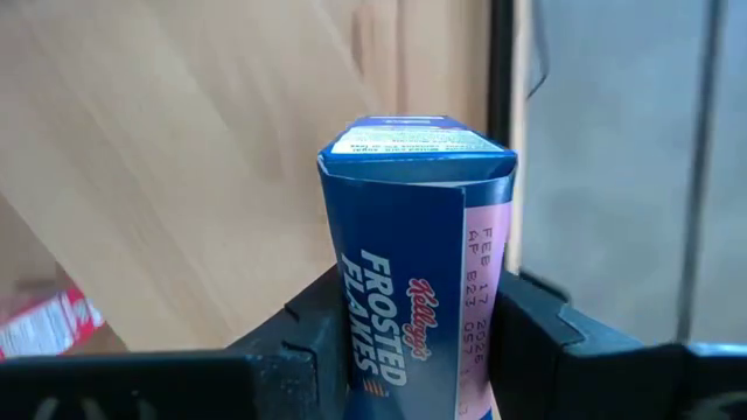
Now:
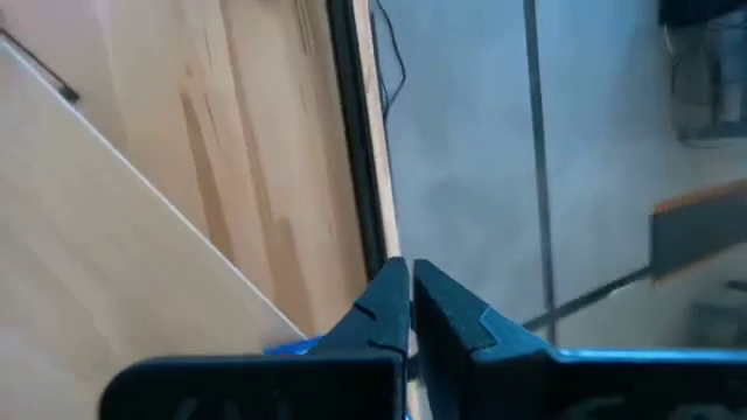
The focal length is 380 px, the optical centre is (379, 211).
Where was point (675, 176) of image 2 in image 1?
out of view
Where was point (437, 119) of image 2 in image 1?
[573, 124]
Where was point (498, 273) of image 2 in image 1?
[617, 305]
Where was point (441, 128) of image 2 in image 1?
[577, 135]
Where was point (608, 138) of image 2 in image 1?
out of view
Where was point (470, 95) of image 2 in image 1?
[618, 103]
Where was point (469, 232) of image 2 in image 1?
[589, 252]
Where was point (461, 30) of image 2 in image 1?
[619, 33]
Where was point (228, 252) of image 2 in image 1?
hidden
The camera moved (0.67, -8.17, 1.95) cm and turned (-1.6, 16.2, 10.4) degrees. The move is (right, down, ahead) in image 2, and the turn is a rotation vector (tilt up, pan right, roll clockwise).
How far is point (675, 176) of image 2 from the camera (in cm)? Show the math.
Match in image 1: out of view, so can't triangulate
Depth by eye ≈ 221.8 cm
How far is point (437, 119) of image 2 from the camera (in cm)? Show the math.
Match in image 1: (573, 124)
Lens distortion: small
Without the rotation = (573, 124) rotated by (1.6, -16.2, -10.4) degrees = (436, 99)
Disparity in y = 99 - 119 = -20 px
Pixels from centre = 99 - 211 = -112 px
Depth = (focal length * move down - pixels from centre * move ahead) / disparity = (380 * (-8.17) - (-112) * 1.95) / (-20) = (-3104.6 - (-218.4)) / (-20) = -2886.2 / (-20) = 144.3 cm
